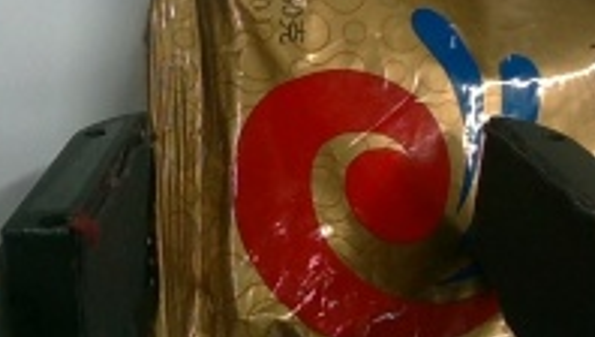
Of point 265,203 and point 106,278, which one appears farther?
point 265,203

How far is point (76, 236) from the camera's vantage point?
0.063 m

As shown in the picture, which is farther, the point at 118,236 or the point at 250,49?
the point at 250,49

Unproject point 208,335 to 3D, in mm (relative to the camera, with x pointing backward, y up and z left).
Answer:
(-84, -21, 12)

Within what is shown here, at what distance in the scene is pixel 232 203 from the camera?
93mm

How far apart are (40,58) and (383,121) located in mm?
66

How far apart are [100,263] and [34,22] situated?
74 mm

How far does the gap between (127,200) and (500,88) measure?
6.4cm

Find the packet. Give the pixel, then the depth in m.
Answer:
(341, 22), 0.107 m

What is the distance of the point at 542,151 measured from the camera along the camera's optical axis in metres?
0.083

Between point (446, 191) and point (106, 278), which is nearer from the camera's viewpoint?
point (106, 278)

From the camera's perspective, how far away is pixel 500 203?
0.087 m

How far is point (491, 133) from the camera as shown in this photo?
0.089 meters

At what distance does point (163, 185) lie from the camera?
0.284ft

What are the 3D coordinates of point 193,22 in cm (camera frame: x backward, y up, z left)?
(-10.3, 2.3, 1.7)

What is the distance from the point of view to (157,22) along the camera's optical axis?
0.103 meters

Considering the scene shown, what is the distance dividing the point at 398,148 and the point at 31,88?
2.64 inches

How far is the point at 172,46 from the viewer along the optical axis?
0.328 ft
